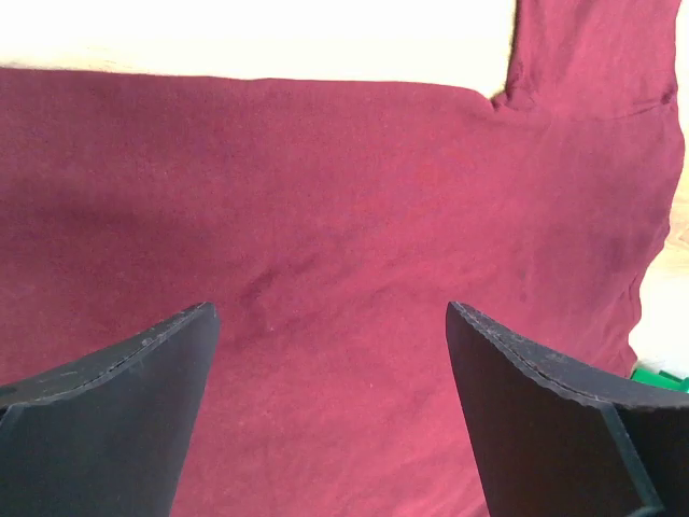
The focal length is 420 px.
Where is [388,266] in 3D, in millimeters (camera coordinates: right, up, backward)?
(25, -1, -265)

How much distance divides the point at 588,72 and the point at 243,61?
0.267m

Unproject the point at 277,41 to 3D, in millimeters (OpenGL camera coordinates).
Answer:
(-32, 102, -190)

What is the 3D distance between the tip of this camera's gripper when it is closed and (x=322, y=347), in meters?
0.112

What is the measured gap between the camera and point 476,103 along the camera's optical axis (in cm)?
26.5

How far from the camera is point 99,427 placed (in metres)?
0.079

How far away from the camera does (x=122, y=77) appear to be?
16.4cm

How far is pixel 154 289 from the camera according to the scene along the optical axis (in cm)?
19.4

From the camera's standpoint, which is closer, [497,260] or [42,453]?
[42,453]

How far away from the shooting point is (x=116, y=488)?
8.5 centimetres

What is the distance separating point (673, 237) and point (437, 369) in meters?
0.363

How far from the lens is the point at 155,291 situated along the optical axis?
0.195 m

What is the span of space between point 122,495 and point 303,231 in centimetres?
15.6

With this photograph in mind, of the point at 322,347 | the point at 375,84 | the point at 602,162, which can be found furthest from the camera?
the point at 602,162

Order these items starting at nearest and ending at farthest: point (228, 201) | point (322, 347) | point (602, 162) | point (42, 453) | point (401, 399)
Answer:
point (42, 453) < point (228, 201) < point (322, 347) < point (401, 399) < point (602, 162)

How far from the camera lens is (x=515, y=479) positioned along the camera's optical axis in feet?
0.300

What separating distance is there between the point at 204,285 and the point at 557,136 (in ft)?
0.904

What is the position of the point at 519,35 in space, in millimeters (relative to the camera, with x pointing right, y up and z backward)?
(110, 147, -267)

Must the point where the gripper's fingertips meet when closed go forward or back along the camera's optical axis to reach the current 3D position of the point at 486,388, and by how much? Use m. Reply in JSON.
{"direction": "back", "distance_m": 0.040}

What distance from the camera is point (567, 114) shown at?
0.316 meters

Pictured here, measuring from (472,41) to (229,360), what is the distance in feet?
0.757

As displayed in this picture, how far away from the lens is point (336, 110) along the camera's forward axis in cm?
21.6

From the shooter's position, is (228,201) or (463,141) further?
(463,141)

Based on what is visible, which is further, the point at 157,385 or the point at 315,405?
the point at 315,405

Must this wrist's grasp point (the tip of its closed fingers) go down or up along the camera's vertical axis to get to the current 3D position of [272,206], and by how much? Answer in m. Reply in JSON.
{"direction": "up", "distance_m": 0.046}

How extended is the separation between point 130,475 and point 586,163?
378 mm

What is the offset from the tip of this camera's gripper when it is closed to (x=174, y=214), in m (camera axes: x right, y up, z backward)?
(-0.072, 0.039, -0.040)
